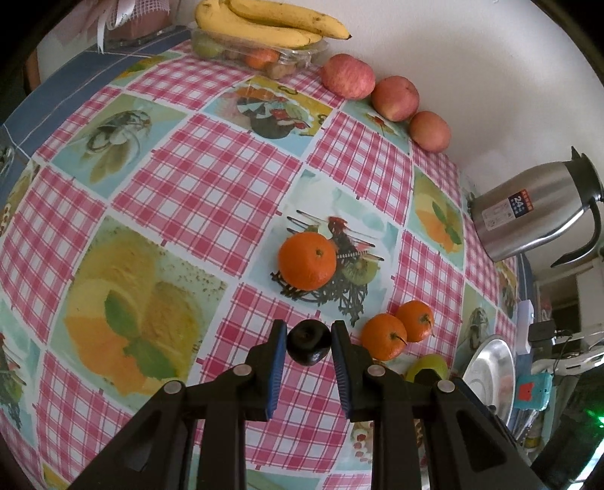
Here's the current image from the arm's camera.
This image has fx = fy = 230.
Moving the green fruit at pixel [433, 361] the greatest distance sideways to touch a side border, which border, right or left, would it touch?
Left
Scanning the photo from its right edge to its left, does the centre come after or before the green fruit at pixel [433, 361]?
After
